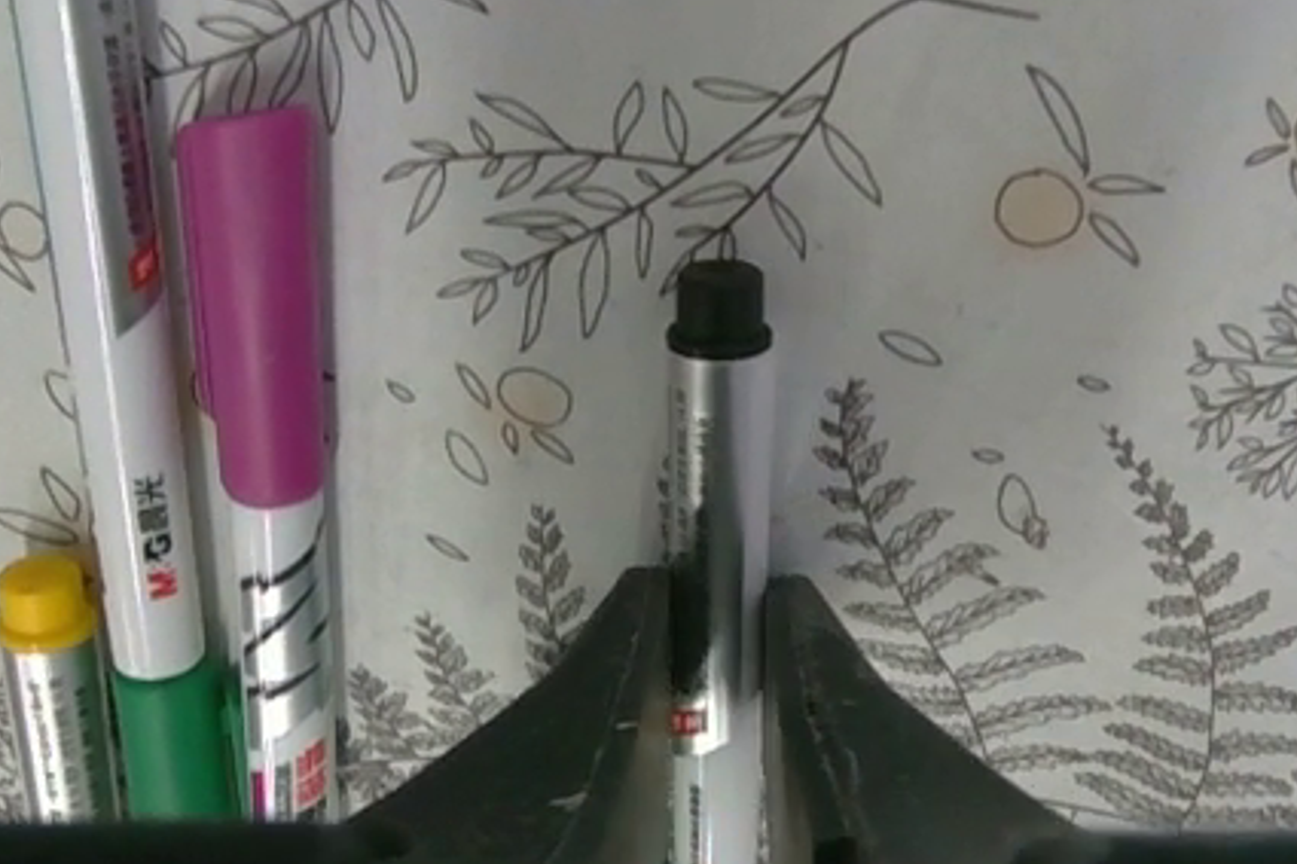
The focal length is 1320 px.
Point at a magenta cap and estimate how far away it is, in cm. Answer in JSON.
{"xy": [242, 154], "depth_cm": 12.2}
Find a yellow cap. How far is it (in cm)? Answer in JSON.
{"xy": [44, 612], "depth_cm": 14.8}
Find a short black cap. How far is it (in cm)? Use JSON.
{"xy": [718, 331], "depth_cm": 13.0}
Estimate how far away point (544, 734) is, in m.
0.094
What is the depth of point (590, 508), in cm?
14.8
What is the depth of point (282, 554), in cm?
14.1
